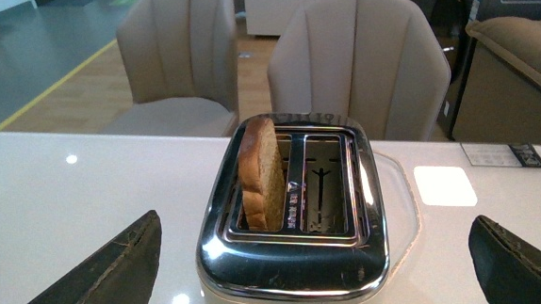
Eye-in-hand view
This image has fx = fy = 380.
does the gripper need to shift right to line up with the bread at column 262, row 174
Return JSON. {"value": false}
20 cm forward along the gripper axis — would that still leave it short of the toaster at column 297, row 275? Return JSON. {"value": false}
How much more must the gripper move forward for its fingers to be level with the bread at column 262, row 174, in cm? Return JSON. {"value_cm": 19.7}
